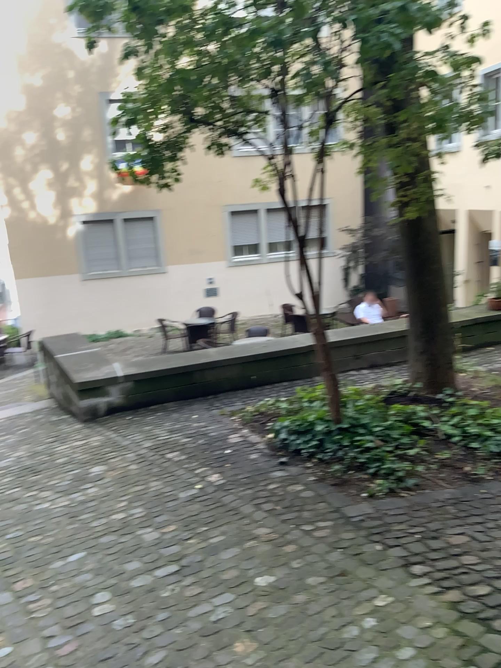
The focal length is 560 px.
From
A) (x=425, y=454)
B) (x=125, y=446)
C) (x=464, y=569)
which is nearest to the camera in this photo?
(x=464, y=569)

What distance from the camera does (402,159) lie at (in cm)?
402

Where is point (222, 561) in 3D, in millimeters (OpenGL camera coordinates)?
(-133, -1130, -2686)

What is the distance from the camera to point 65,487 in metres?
3.78

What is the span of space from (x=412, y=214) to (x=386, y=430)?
1754 millimetres

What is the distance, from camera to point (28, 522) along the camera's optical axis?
10.9 ft

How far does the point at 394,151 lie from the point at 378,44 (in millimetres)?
1352

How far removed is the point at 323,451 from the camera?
3898mm

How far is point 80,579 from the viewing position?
2.63m

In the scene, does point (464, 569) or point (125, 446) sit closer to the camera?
point (464, 569)

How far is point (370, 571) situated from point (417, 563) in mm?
227

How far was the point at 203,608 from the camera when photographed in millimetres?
2344

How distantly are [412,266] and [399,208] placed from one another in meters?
0.48

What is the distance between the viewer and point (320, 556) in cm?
266

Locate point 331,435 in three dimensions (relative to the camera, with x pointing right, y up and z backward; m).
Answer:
(0.59, -0.78, -4.00)

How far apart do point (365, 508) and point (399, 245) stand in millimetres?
2391

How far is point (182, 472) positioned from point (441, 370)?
2394 millimetres

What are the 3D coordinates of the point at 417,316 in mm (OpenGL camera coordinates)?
(1400, 91, -4641)

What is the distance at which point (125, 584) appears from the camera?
2.56m

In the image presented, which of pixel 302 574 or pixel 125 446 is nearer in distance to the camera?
pixel 302 574

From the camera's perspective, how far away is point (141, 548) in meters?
2.87

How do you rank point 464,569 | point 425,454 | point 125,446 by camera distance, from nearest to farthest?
point 464,569 → point 425,454 → point 125,446
